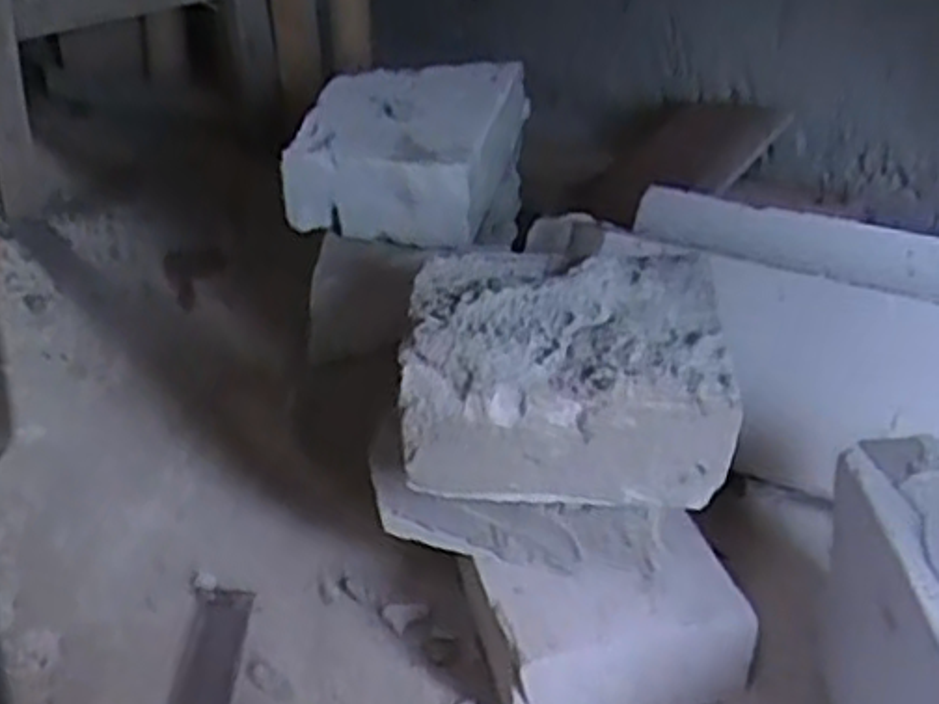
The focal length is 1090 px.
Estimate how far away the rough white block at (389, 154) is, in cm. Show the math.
Edge pixels: (281, 154), (518, 154)
Actual size ~ 27.8 cm
Size in the image = 518 - 281 = 237 px
Distance = focal length * actual size / size in the image = 1090 * 27.8 / 237 = 127.9 cm
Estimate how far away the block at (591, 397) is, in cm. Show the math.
Edge pixels: (398, 388), (739, 388)
Actual size ~ 27.5 cm
Size in the image = 739 - 398 = 341 px
Distance = focal length * actual size / size in the image = 1090 * 27.5 / 341 = 87.9 cm
